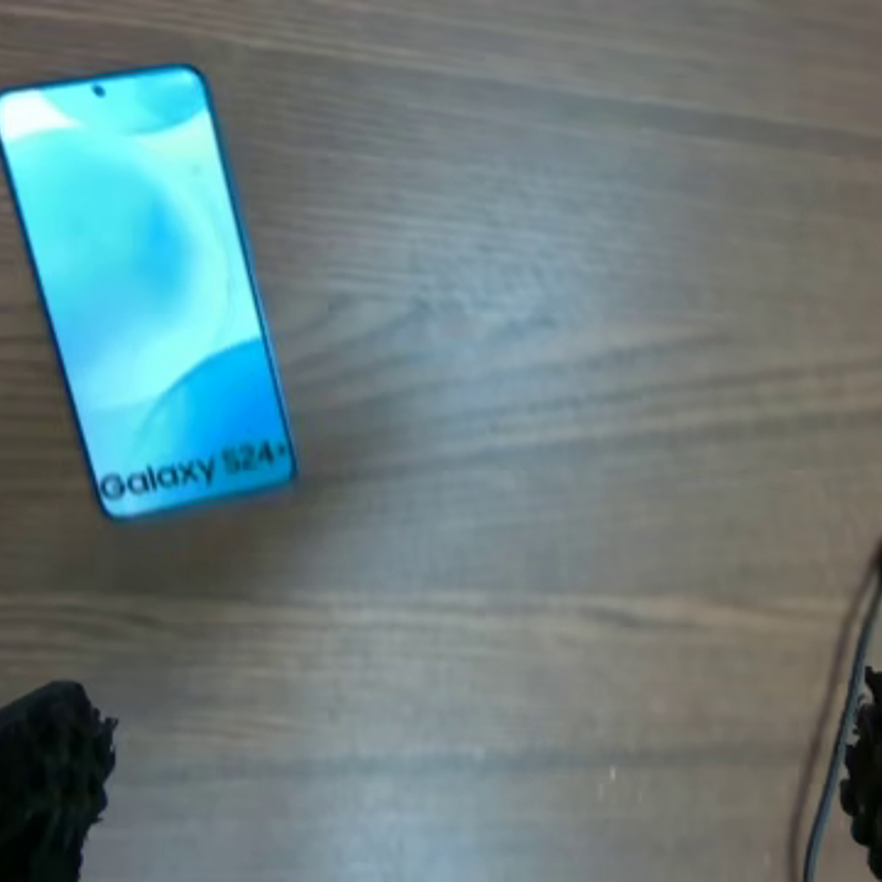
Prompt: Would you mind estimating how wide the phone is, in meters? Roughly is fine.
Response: 0.07

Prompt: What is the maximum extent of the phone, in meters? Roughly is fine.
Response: 0.16

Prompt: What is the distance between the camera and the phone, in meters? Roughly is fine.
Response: 0.29

